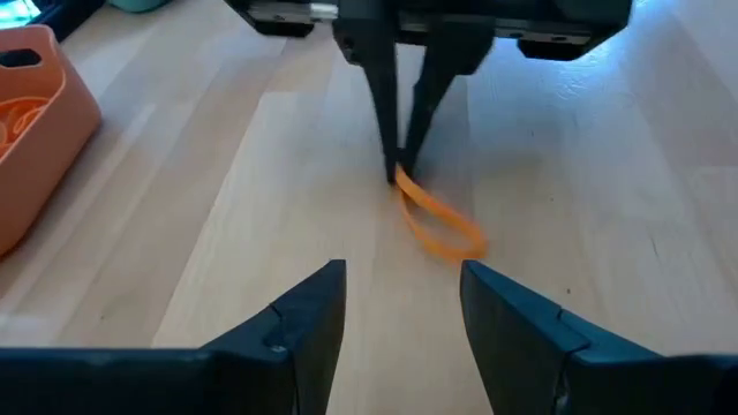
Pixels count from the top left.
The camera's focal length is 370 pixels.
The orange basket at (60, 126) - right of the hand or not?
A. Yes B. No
B
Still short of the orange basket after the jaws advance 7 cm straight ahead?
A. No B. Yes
B
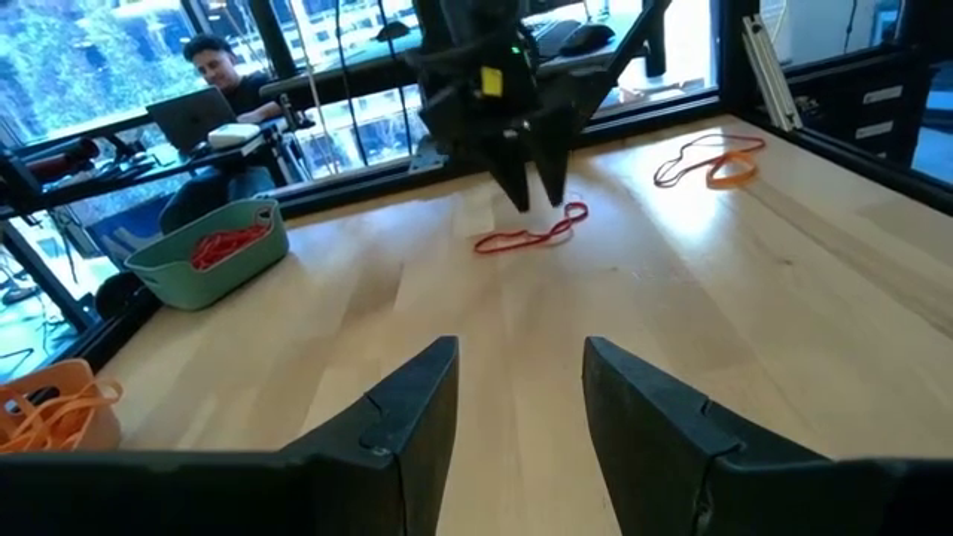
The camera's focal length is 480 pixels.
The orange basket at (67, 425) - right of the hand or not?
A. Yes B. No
B
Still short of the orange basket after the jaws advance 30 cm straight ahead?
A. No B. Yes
A
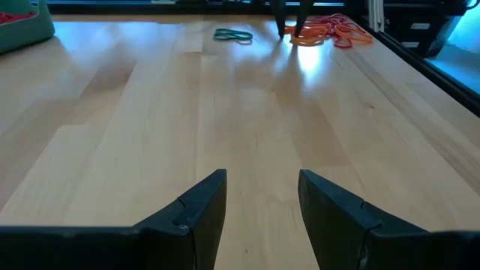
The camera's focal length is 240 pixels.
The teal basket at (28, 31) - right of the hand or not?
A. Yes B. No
B
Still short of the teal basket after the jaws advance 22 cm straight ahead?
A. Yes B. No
A
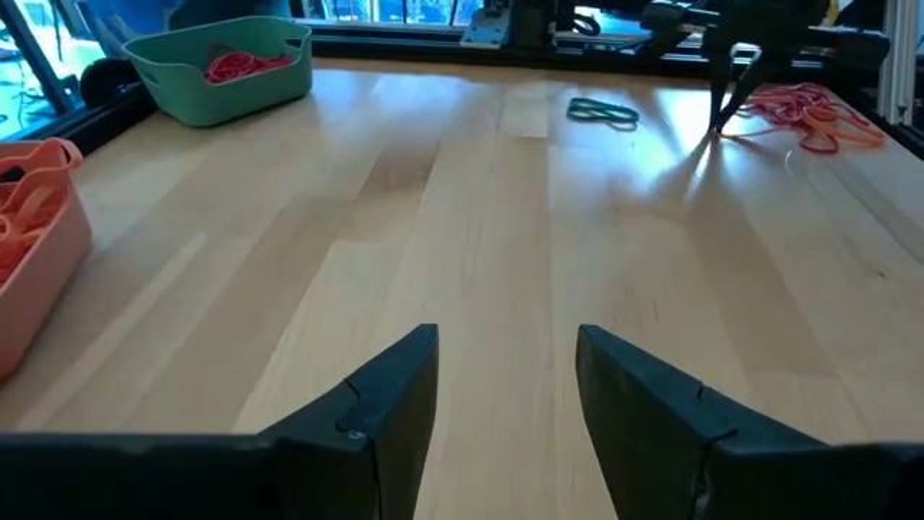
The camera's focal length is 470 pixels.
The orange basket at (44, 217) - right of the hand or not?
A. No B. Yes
A
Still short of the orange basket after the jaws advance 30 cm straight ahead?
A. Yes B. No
B
